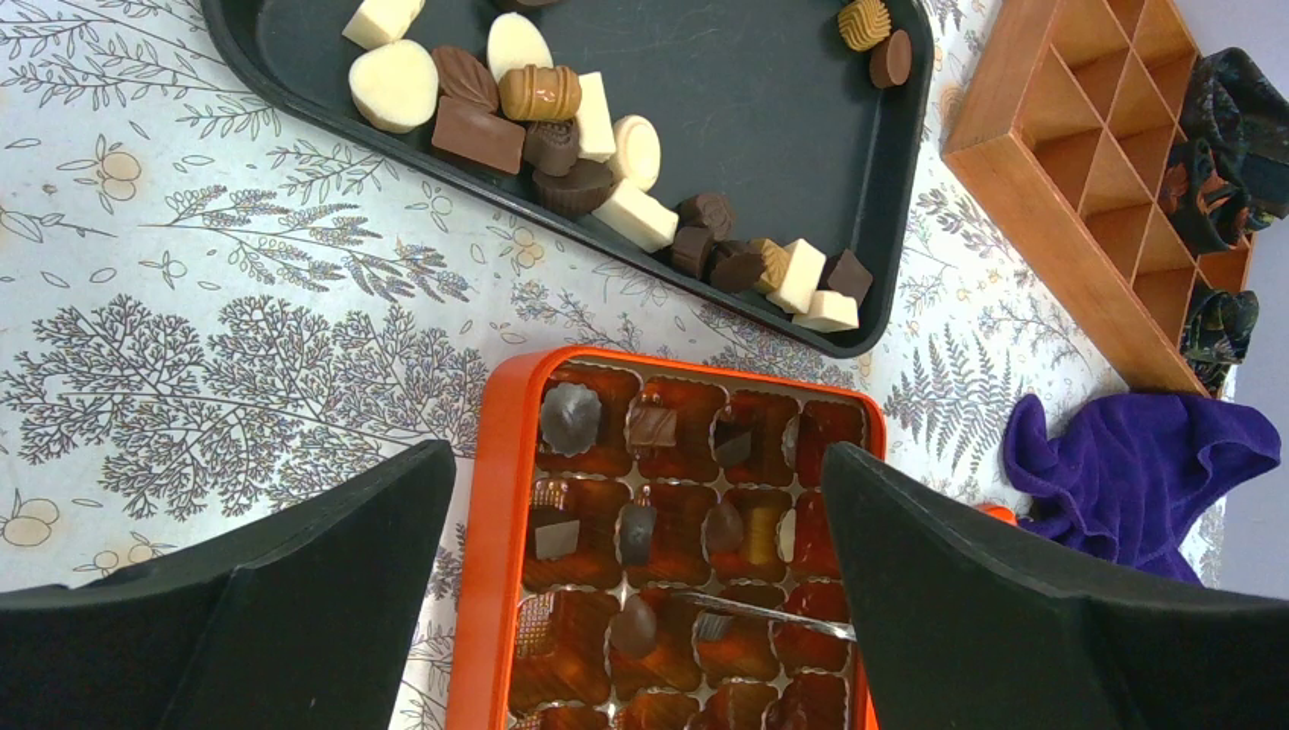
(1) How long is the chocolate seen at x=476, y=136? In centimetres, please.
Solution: 3.4 cm.
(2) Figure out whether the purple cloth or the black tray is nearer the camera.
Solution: The black tray.
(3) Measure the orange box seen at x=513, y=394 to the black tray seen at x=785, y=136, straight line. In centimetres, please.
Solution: 23.0 cm.
